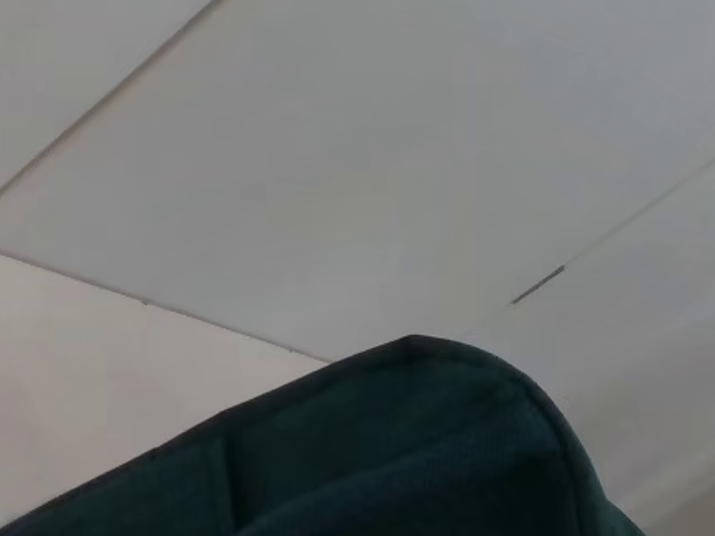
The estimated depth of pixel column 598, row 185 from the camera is 60 cm.
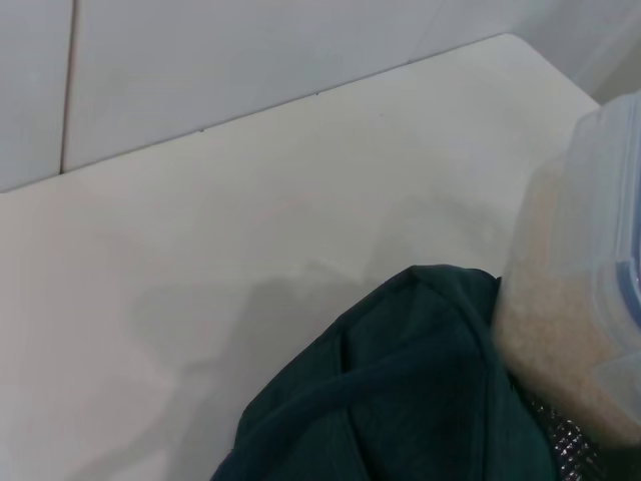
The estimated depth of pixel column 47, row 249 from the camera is 37 cm.
